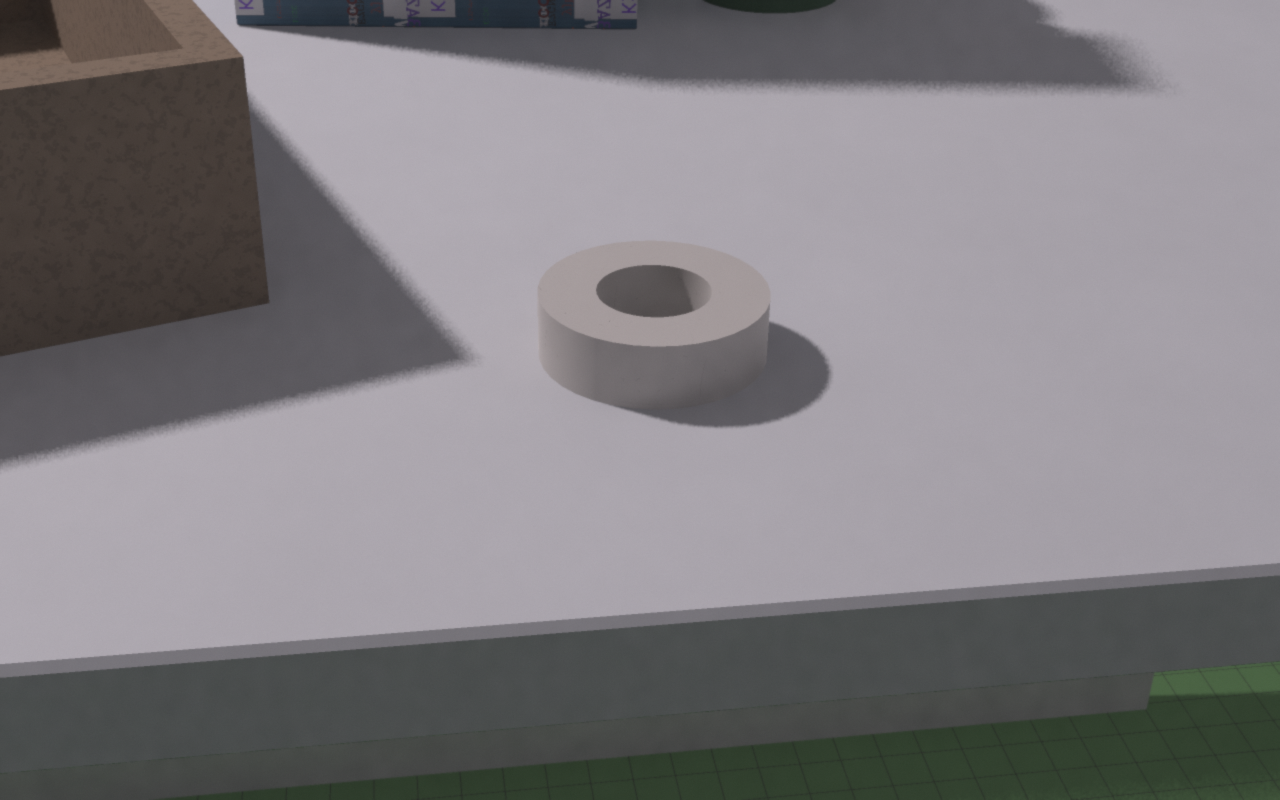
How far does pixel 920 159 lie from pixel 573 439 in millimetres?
224

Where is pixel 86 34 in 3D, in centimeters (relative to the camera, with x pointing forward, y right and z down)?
(60.8, -20.1, -13.2)

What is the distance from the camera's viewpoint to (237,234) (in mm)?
478

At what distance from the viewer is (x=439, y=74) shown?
66.3 cm

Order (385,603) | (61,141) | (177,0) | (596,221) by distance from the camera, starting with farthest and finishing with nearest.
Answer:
(596,221), (177,0), (61,141), (385,603)

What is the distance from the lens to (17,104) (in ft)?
1.419

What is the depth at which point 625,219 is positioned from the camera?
1.797 ft

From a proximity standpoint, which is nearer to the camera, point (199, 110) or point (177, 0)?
point (199, 110)

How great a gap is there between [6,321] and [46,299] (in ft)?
0.040

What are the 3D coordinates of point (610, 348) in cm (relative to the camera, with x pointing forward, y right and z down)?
(43.7, -0.8, -1.3)

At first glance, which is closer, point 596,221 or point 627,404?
point 627,404

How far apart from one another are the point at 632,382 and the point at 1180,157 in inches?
10.53

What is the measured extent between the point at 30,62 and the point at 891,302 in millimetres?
366

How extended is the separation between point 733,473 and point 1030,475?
7.4 cm

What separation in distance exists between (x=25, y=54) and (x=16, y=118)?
0.833ft

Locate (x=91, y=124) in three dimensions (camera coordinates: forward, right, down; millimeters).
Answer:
(444, -145, -73)

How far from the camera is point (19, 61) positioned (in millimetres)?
658

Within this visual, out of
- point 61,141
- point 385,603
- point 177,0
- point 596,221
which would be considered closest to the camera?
point 385,603

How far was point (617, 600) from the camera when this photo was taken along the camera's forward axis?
1.222 ft

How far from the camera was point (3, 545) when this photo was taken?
0.386 m

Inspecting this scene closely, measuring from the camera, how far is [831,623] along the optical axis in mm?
376

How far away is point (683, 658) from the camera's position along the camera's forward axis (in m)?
0.374

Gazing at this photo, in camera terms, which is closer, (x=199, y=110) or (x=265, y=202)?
(x=199, y=110)
